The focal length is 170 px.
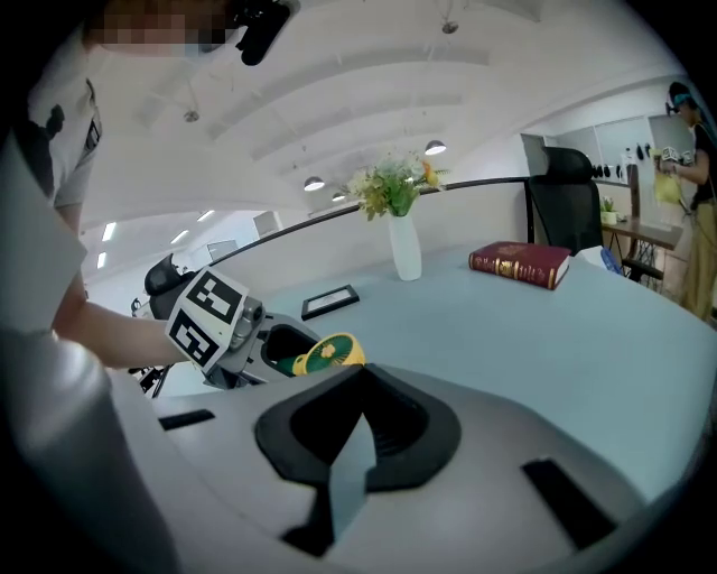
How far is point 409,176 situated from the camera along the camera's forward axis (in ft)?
1.027

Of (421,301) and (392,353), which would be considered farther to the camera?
(421,301)

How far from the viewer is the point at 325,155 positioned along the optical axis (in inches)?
165.08

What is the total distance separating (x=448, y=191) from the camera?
602 mm

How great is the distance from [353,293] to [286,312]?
220 mm

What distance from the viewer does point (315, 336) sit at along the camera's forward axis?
0.247 m

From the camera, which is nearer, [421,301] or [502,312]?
[502,312]

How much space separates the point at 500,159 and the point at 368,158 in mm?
3858

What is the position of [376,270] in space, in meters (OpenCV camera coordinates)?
(0.051, -0.046, 0.635)

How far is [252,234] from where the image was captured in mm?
4539

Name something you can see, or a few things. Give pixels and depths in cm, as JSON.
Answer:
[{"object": "fan", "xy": [325, 354], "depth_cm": 20.2}]

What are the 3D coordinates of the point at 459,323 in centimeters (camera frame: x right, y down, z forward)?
(15.7, 6.6, 25.1)

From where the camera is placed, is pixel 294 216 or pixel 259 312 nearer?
pixel 259 312

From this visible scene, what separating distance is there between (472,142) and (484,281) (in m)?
5.213

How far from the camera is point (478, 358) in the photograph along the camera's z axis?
18.0cm

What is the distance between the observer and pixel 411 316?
0.308 metres

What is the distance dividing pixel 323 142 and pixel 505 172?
4.507m

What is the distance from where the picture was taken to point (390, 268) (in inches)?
24.21
